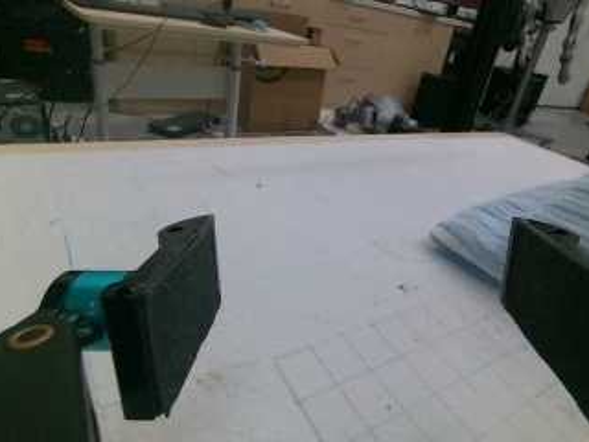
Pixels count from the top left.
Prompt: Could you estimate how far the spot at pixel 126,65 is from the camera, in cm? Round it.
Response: The camera sees the spot at pixel 126,65 at a depth of 165 centimeters.

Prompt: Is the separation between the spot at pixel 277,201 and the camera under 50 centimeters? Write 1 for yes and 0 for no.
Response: 1

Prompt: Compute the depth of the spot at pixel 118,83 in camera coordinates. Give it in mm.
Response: Relative to the camera, the spot at pixel 118,83 sits at a depth of 1671 millimeters.

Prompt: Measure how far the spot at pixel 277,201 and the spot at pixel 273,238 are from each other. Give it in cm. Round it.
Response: The straight-line distance between the spot at pixel 277,201 and the spot at pixel 273,238 is 6 centimeters.

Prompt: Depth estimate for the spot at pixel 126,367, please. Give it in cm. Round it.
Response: The z-distance from the camera to the spot at pixel 126,367 is 7 centimeters.

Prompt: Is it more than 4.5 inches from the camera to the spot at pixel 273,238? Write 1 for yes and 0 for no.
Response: 1

